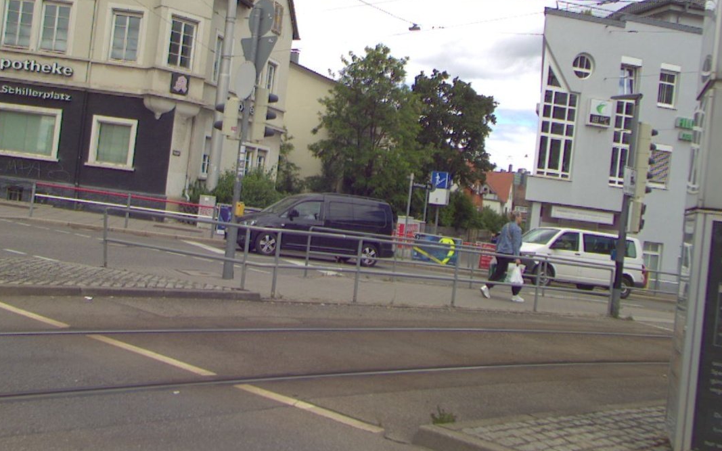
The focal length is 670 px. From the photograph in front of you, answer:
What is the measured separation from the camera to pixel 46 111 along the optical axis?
22770 millimetres

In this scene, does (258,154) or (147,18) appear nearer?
(147,18)

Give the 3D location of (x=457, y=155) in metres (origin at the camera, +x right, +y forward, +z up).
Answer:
(7.61, 55.07, 5.54)

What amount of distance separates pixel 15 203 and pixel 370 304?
1724 cm

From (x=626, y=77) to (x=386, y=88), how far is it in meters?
12.6

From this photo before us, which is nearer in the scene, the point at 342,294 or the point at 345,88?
the point at 342,294

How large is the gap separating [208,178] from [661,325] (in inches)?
652

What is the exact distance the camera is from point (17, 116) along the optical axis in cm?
2285

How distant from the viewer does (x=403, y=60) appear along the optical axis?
37.9 meters

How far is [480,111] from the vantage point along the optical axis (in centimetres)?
5188

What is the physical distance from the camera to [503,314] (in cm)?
1093

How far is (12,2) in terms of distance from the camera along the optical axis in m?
23.4

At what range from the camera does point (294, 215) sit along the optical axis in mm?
17734

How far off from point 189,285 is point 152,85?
1664 cm

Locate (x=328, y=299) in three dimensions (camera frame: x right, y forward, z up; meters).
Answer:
(-0.48, 9.39, -0.98)

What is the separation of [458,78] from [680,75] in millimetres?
27208

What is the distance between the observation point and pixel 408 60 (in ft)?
125

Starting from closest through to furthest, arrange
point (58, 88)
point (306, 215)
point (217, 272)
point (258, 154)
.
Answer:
point (217, 272), point (306, 215), point (58, 88), point (258, 154)

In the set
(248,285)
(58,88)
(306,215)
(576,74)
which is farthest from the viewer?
(576,74)

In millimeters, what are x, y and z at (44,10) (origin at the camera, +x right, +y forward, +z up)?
(-11496, 22725, 7519)

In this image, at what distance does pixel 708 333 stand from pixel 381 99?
33.1 meters

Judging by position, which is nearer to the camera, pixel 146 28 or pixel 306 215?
pixel 306 215

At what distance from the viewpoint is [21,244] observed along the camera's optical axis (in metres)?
11.1
